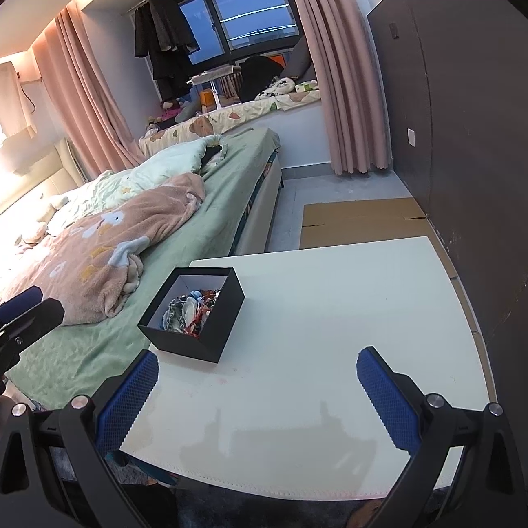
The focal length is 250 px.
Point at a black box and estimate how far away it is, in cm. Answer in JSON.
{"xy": [208, 346], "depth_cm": 28.7}
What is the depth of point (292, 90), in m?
1.429
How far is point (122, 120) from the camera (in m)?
1.603
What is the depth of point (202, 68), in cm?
194.6
